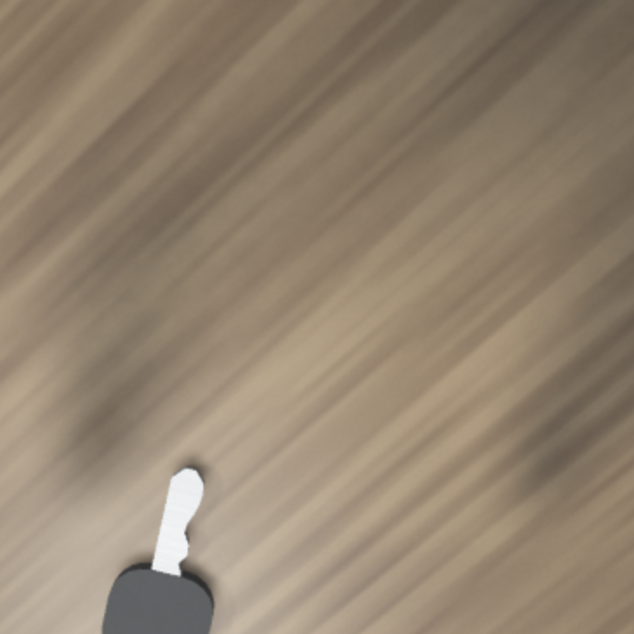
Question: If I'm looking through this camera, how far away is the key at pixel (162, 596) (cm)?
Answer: approx. 16.9 cm

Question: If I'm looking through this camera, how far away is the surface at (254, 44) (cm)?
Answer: approx. 15.7 cm

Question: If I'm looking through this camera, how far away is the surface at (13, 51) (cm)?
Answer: approx. 15.5 cm

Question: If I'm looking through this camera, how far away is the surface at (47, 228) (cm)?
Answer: approx. 16.1 cm

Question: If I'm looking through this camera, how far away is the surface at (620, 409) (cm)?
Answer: approx. 17.1 cm

